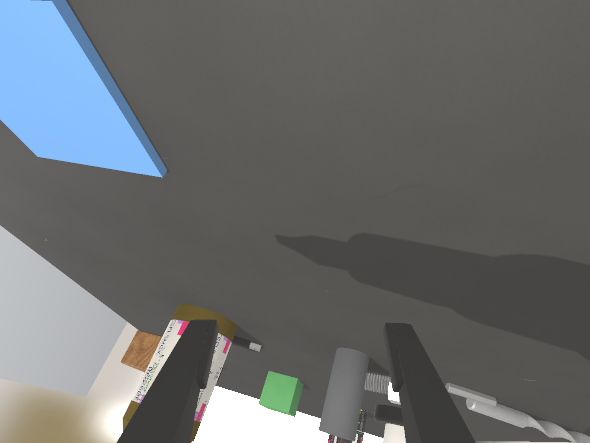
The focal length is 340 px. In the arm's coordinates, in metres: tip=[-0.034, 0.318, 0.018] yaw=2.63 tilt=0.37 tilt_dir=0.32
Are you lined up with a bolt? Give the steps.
Bolt: at (381, 386)
Spot straight below the gripper: (327, 231)
Error right in the image ≈ 0.069 m
Error up in the image ≈ -0.206 m
Image right, in the arm's axes = (cos(yaw), sin(yaw)) = (cos(2.63), sin(2.63)) = (-0.872, 0.490)
Image up, in the arm's axes = (-sin(yaw), cos(yaw)) = (-0.490, -0.872)
Move = error right × image right + error up × image up = 0.069 × (-0.872, 0.490) + (-0.206) × (-0.490, -0.872) = (0.041, 0.213) m
Target = tip + move = (-0.034, 0.318) + (0.041, 0.213) = (0.007, 0.531) m
Length of the move = √(0.041² + 0.213²) = 0.217 m
Lined up (within 0.02 m)? 0.217 ≥ 0.02, so no
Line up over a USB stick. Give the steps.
USB stick: at (245, 343)
Spot straight below the gripper: (327, 231)
Error right in the image ≈ -0.071 m
Error up in the image ≈ -0.246 m
Image right, in the arm's axes = (cos(yaw), sin(yaw)) = (cos(2.63), sin(2.63)) = (-0.872, 0.490)
Image up, in the arm's axes = (-sin(yaw), cos(yaw)) = (-0.490, -0.872)
Move = error right × image right + error up × image up = -0.071 × (-0.872, 0.490) + (-0.246) × (-0.490, -0.872) = (0.182, 0.180) m
Target = tip + move = (-0.034, 0.318) + (0.182, 0.180) = (0.148, 0.498) m
Length of the move = √(0.182² + 0.180²) = 0.256 m
Lined up before the move (within 0.02 m)? 0.256 ≥ 0.02, so no
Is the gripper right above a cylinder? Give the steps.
Cylinder: at (345, 394)
Spot straight below the gripper: (327, 231)
Error right in the image ≈ 0.035 m
Error up in the image ≈ -0.169 m
Image right, in the arm's axes = (cos(yaw), sin(yaw)) = (cos(2.63), sin(2.63)) = (-0.872, 0.490)
Image up, in the arm's axes = (-sin(yaw), cos(yaw)) = (-0.490, -0.872)
Move = error right × image right + error up × image up = 0.035 × (-0.872, 0.490) + (-0.169) × (-0.490, -0.872) = (0.052, 0.165) m
Target = tip + move = (-0.034, 0.318) + (0.052, 0.165) = (0.018, 0.483) m
Length of the move = √(0.052² + 0.165²) = 0.173 m
Lined up (within 0.02 m)? 0.173 ≥ 0.02, so no
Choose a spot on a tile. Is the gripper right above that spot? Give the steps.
Tile: at (60, 89)
Spot straight below the gripper: (327, 231)
Error right in the image ≈ -0.092 m
Error up in the image ≈ 0.052 m
Image right, in the arm's axes = (cos(yaw), sin(yaw)) = (cos(2.63), sin(2.63)) = (-0.872, 0.490)
Image up, in the arm's axes = (-sin(yaw), cos(yaw)) = (-0.490, -0.872)
Move = error right × image right + error up × image up = -0.092 × (-0.872, 0.490) + 0.052 × (-0.490, -0.872) = (0.055, -0.090) m
Target = tip + move = (-0.034, 0.318) + (0.055, -0.090) = (0.021, 0.228) m
Length of the move = √(0.055² + (-0.090)²) = 0.105 m
Lined up (within 0.02 m)? 0.105 ≥ 0.02, so no
